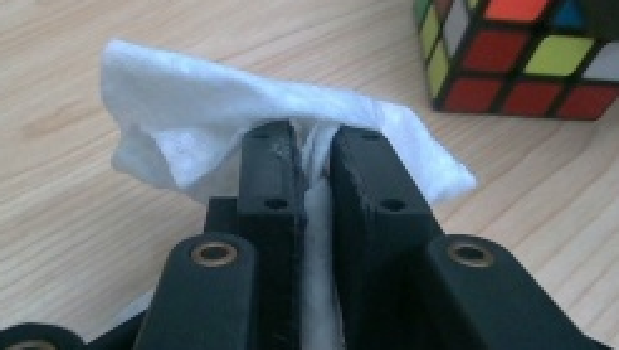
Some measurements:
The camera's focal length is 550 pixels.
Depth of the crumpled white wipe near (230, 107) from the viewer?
9.9 cm.

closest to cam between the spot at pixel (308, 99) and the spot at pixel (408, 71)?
That would be the spot at pixel (308, 99).

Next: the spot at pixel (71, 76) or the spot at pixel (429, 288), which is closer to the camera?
Closer: the spot at pixel (429, 288)

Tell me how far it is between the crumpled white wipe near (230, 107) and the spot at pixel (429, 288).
About 4.9 cm.

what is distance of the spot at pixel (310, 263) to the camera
About 9.1 cm.

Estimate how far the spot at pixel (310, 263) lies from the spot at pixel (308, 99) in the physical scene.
Estimated: 2.9 cm.

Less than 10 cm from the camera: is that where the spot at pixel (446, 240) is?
Yes

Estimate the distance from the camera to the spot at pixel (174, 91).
Its depth is about 9.8 cm.

